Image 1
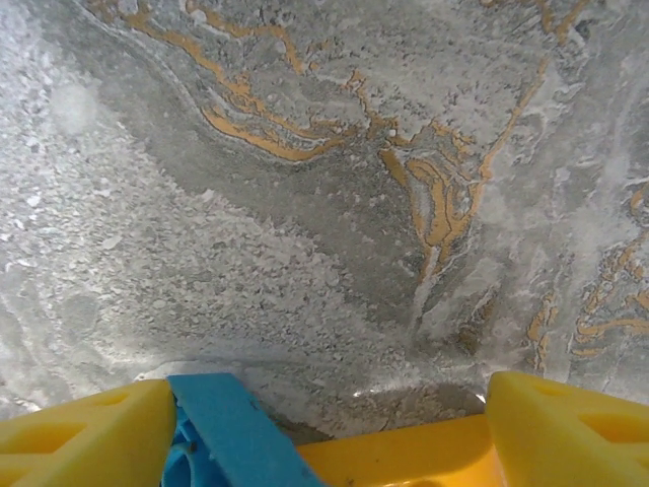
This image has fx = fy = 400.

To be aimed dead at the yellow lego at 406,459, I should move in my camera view down.
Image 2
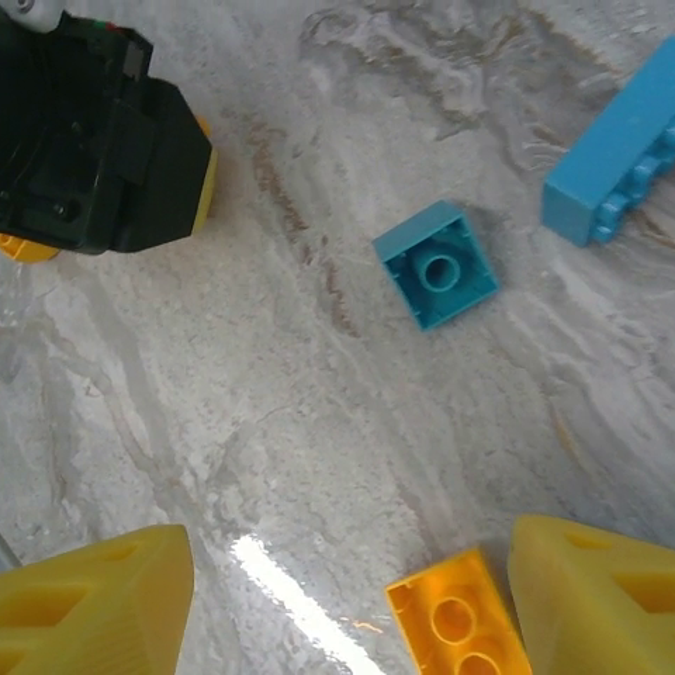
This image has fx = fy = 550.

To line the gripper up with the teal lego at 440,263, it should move 1.3 in to the right and 0.5 in up.
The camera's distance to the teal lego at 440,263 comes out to 7.7 in.
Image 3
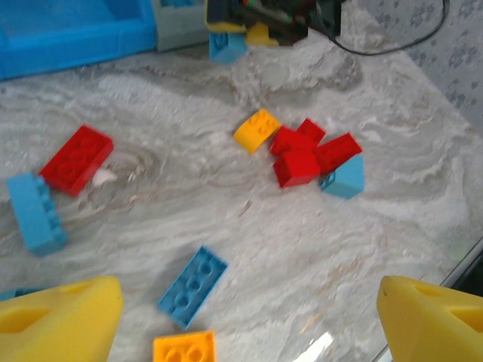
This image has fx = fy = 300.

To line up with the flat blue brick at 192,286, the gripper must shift left.
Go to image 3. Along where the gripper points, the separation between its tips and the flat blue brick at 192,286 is 4.8 in.
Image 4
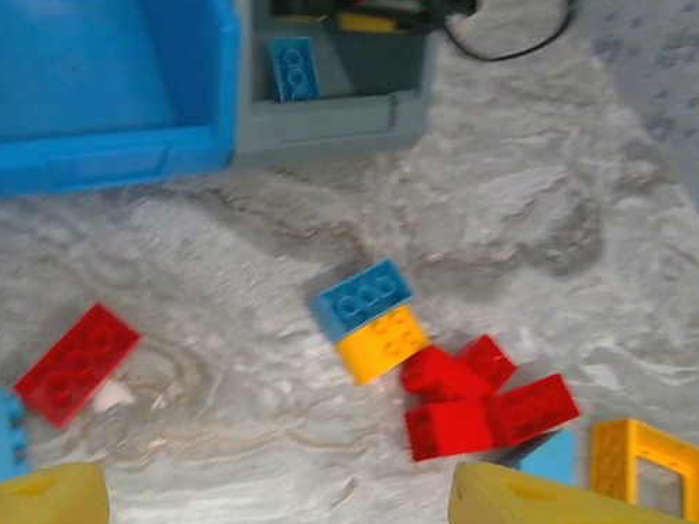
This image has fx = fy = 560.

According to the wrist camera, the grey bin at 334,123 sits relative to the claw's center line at 0.4 in up.
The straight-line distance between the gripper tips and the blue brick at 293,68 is 14.9 in.
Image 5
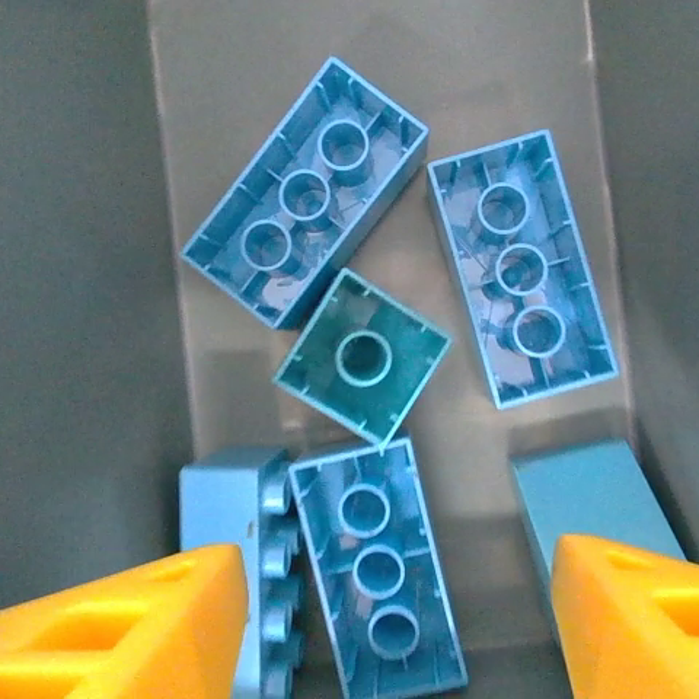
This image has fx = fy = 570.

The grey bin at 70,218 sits 3.7 in from the gripper's fingertips.
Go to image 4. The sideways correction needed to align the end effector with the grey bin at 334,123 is 1.5 in to the right.
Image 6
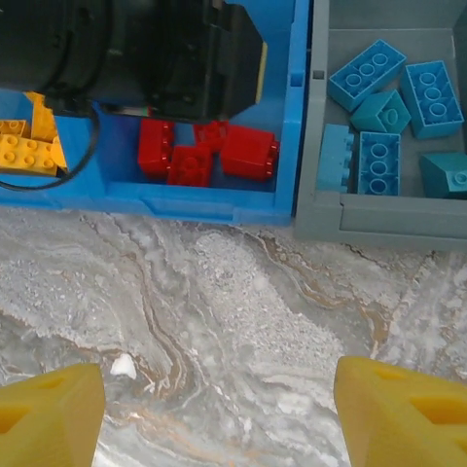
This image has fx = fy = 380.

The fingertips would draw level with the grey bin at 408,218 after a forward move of 6.6 in.
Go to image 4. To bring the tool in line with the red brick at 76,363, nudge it left.
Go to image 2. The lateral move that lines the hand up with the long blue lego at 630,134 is 3.5 in to the right.
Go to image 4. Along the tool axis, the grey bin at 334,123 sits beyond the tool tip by 12.3 in.
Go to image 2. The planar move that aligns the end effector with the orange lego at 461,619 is 1.4 in to the right and 2.9 in down.
